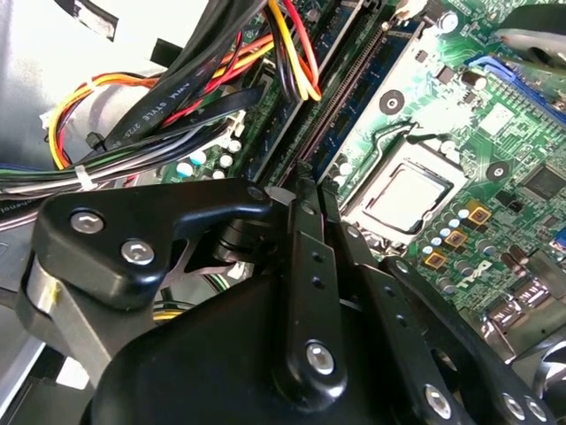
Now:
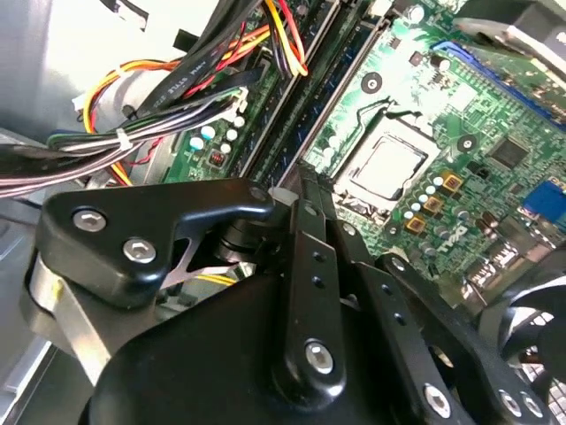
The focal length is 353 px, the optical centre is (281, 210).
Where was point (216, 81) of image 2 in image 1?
[204, 104]
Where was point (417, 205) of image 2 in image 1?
[438, 240]
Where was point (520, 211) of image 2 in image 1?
[552, 245]
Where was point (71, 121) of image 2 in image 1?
[39, 139]
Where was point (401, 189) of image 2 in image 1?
[420, 222]
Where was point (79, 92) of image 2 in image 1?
[48, 106]
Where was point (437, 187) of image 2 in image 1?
[461, 219]
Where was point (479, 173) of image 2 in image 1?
[512, 206]
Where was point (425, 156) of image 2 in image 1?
[450, 185]
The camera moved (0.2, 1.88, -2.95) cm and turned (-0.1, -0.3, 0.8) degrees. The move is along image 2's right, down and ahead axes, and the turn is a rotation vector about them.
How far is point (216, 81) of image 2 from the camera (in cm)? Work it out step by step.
Same point in image 1: (204, 104)
Lens distortion: small
Without the rotation = (204, 104) rotated by (0.1, 0.3, -0.8) degrees = (204, 105)
Disparity in y = 105 − 81 = 24 px
Pixels from centre = 105 − 210 = -105 px
Depth = (focal length × move down − pixels from centre × move ahead) ÷ disparity = (353 × 1.88 − (-105) × (-2.95)) ÷ 24 = (663.64 − 309.75) ÷ 24 = 353.89 ÷ 24 = 14.7 cm
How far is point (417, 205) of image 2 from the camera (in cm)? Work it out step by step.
Same point in image 1: (438, 240)
Lens distortion: small
Without the rotation = (438, 240) rotated by (0.1, 0.3, -0.8) degrees = (441, 237)
Disparity in y = 237 − 205 = 32 px
Pixels from centre = 237 − 210 = 27 px
Depth = (focal length × move down − pixels from centre × move ahead) ÷ disparity = (353 × 1.88 − 27 × (-2.95)) ÷ 32 = (663.64 − (-79.65)) ÷ 32 = 743.29 ÷ 32 = 23.2 cm
